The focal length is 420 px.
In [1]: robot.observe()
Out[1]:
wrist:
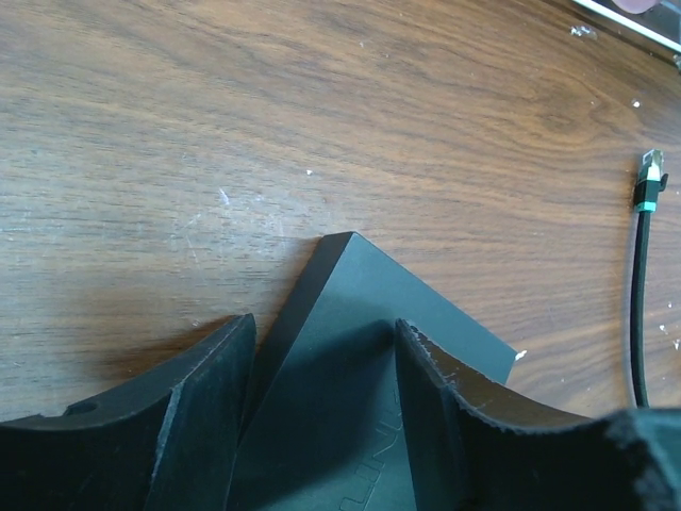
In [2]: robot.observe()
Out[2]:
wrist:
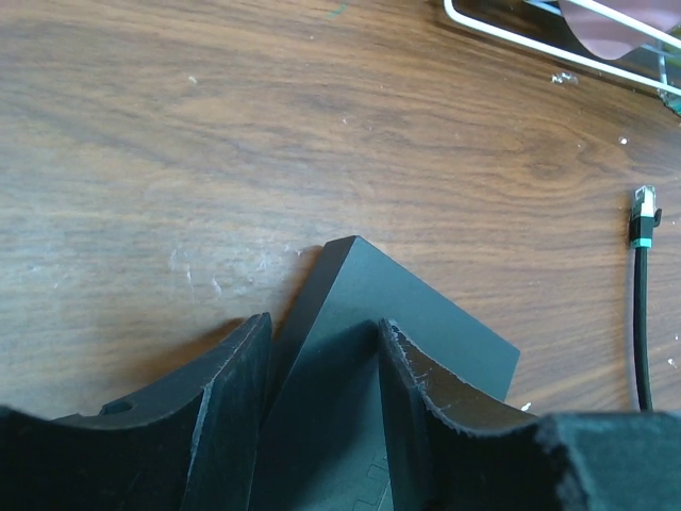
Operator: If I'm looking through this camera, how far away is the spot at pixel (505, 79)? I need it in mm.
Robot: Maybe 238 millimeters.
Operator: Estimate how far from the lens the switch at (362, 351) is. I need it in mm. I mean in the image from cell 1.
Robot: Approximately 145 millimeters.
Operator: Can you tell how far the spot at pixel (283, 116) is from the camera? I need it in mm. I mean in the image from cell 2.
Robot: Maybe 171 millimeters.
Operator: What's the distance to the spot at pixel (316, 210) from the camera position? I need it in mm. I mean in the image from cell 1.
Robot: Depth: 167 millimeters.
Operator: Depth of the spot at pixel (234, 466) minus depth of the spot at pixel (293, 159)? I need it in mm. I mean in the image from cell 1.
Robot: My estimate is -39 millimeters.
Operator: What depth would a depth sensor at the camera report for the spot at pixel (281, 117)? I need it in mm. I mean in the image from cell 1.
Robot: 161 millimeters, roughly.
